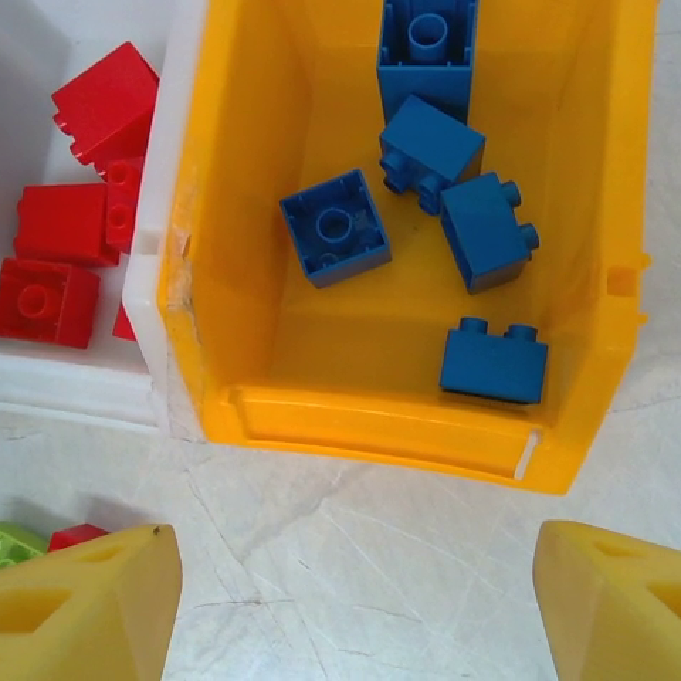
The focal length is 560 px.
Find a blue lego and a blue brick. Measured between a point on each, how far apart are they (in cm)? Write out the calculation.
Blue lego: pixel (332, 219), depth ≈ 20.3 cm
Blue brick: pixel (430, 152), depth ≈ 18.7 cm
Difference in the image plane ≈ 3.8 cm
Depth difference = 20.3 - 18.7 = 1.6 cm
Total distance = sqrt(difference in the image plane^2 + depth difference^2) = sqrt(3.8^2 + 1.6^2) = 4.1 cm
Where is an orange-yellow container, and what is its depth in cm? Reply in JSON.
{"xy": [298, 368], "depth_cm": 21.7}
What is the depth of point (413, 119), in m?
0.189
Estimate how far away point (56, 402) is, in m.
0.198
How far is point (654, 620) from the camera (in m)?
0.060
